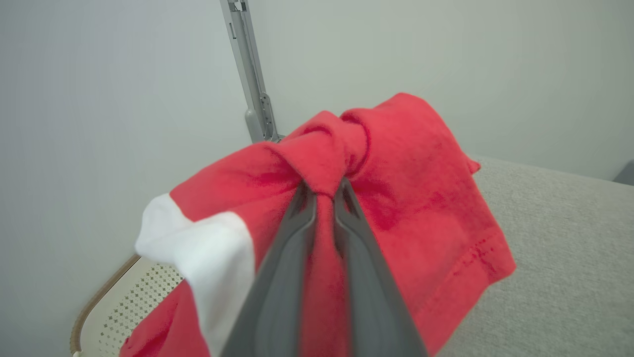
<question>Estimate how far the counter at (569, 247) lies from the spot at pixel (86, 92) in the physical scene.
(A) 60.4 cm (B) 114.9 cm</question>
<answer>A</answer>
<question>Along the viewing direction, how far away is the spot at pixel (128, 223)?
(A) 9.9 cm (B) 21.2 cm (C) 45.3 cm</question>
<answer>C</answer>
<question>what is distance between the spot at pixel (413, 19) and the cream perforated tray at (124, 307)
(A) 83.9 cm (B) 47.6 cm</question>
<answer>A</answer>
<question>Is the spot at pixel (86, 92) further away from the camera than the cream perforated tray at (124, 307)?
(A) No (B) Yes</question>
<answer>A</answer>
